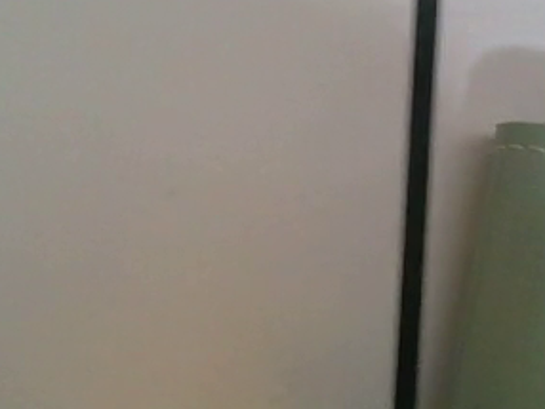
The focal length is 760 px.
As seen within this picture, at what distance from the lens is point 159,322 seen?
0.092m

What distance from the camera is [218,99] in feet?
0.299

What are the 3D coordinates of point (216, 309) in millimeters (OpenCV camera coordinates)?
(-7, 13, 94)

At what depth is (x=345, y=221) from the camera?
0.098 metres

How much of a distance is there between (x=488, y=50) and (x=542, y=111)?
0.013 m

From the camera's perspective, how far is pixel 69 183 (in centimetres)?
8.7

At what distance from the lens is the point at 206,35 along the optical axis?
90 mm

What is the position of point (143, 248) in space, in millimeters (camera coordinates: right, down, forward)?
(-14, 5, 90)

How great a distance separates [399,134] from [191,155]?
0.028 m

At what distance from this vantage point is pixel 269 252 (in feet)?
0.312

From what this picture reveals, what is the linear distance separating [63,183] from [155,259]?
0.044ft

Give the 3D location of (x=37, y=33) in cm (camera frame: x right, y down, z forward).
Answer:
(-2.5, -1.8, 8.4)

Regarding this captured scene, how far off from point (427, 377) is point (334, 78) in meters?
0.044

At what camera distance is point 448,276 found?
0.104 meters

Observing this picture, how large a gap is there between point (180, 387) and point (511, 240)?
0.047 m

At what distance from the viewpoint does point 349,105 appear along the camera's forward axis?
0.096 m

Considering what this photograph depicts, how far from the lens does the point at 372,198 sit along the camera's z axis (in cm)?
9.9

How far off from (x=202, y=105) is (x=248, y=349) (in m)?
0.031
